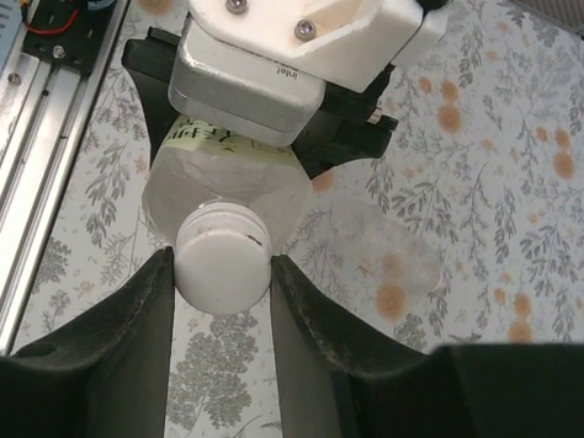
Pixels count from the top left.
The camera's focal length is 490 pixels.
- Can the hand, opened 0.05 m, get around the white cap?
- yep
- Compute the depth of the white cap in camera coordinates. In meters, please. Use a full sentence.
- From where the picture was taken, the white cap is about 0.142 m away.
